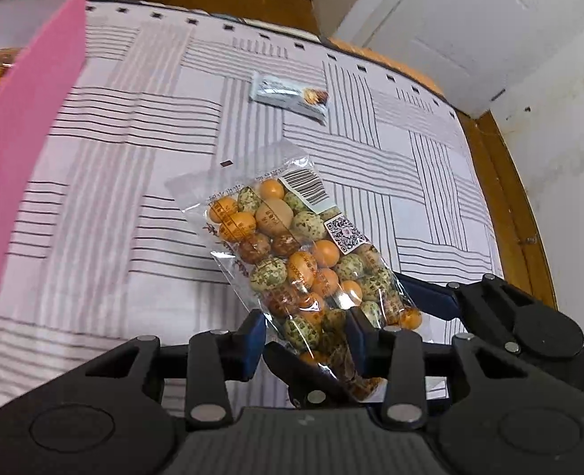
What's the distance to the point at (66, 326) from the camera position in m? 0.203 m.
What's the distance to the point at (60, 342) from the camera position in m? 0.196 m.
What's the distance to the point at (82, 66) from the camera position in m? 0.283 m.
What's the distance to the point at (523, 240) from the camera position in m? 1.311 m.
